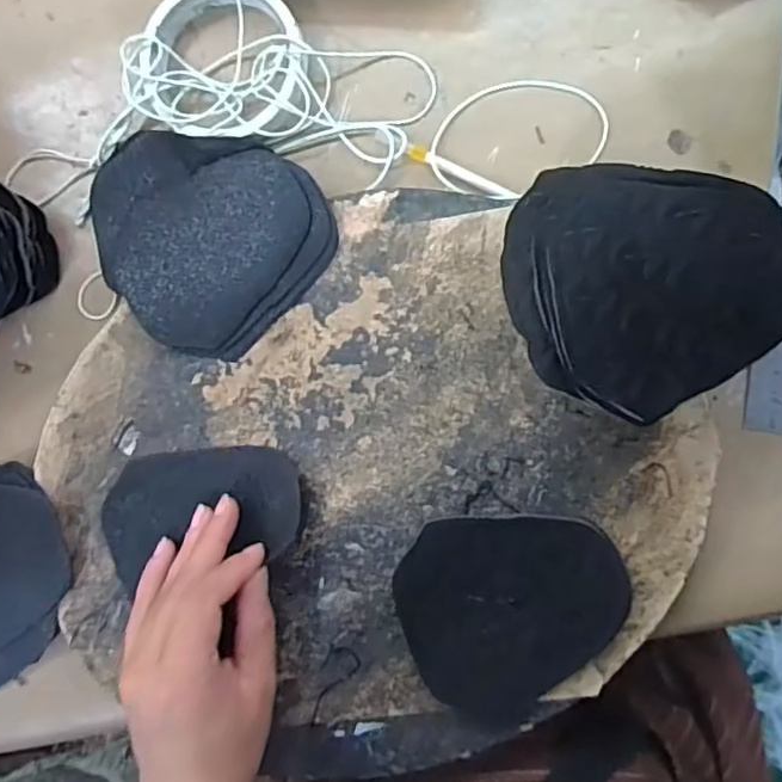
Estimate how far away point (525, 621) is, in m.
0.331
